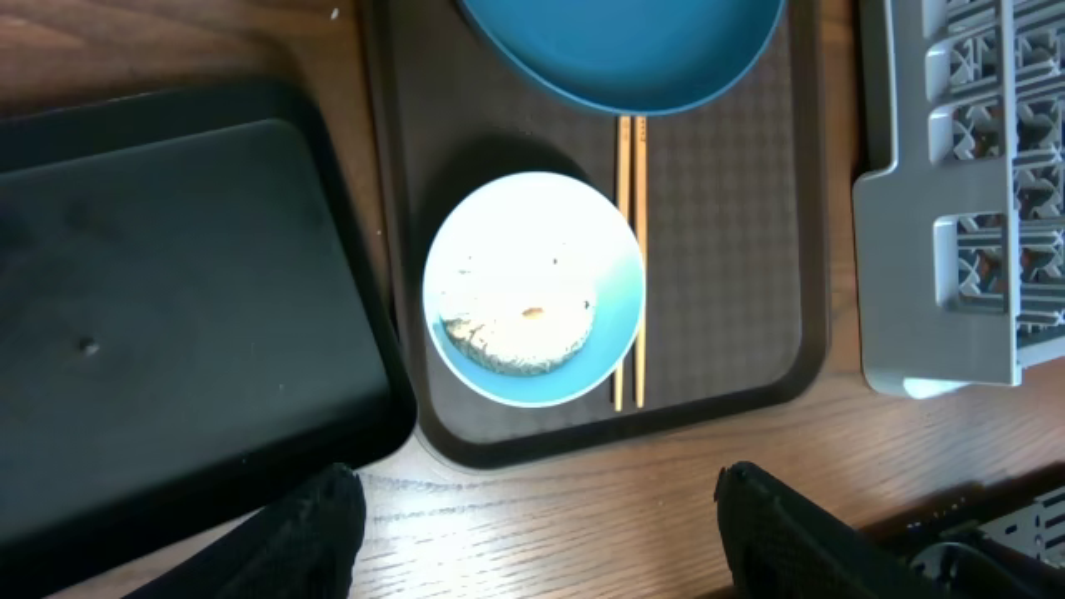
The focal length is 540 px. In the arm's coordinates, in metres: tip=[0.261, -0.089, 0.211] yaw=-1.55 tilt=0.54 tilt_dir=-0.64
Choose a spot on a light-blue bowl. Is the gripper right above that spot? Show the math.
Light-blue bowl: at (534, 207)
Where the gripper would land: (402, 350)
Offset right in the picture ≈ 0.069 m
Offset up in the picture ≈ 0.077 m
Picture right, in the arm's axes = (cos(yaw), sin(yaw)) = (cos(-1.55), sin(-1.55)) = (0.021, -1.000)
Picture up, in the arm's axes = (-sin(yaw), cos(yaw)) = (1.000, 0.021)
Move = offset right × picture right + offset up × picture up = 0.069 × (0.021, -1.000) + 0.077 × (1.000, 0.021) = (0.078, -0.067) m
Target = tip + move = (0.261, -0.089) + (0.078, -0.067) = (0.339, -0.156) m
Distance to move = √(0.078² + (-0.067)²) = 0.103 m
Lined up (within 0.02 m)? 0.103 ≥ 0.02, so no
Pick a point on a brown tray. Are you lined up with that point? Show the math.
Brown tray: at (475, 127)
Where the gripper would land: (402, 350)
Offset right in the picture ≈ 0.043 m
Offset up in the picture ≈ 0.124 m
Picture right, in the arm's axes = (cos(yaw), sin(yaw)) = (cos(-1.55), sin(-1.55)) = (0.021, -1.000)
Picture up, in the arm's axes = (-sin(yaw), cos(yaw)) = (1.000, 0.021)
Move = offset right × picture right + offset up × picture up = 0.043 × (0.021, -1.000) + 0.124 × (1.000, 0.021) = (0.125, -0.040) m
Target = tip + move = (0.261, -0.089) + (0.125, -0.040) = (0.386, -0.129) m
Distance to move = √(0.125² + (-0.040)²) = 0.131 m
Lined up (within 0.02 m)? 0.131 ≥ 0.02, so no
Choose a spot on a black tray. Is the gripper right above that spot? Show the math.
Black tray: at (205, 376)
Where the gripper would land: (402, 350)
Offset right in the picture ≈ -0.095 m
Offset up in the picture ≈ -0.014 m
Picture right, in the arm's axes = (cos(yaw), sin(yaw)) = (cos(-1.55), sin(-1.55)) = (0.021, -1.000)
Picture up, in the arm's axes = (-sin(yaw), cos(yaw)) = (1.000, 0.021)
Move = offset right × picture right + offset up × picture up = -0.095 × (0.021, -1.000) + (-0.014) × (1.000, 0.021) = (-0.016, 0.095) m
Target = tip + move = (0.261, -0.089) + (-0.016, 0.095) = (0.245, 0.006) m
Distance to move = √((-0.016)² + 0.095²) = 0.096 m
Lined up (within 0.02 m)? 0.096 ≥ 0.02, so no
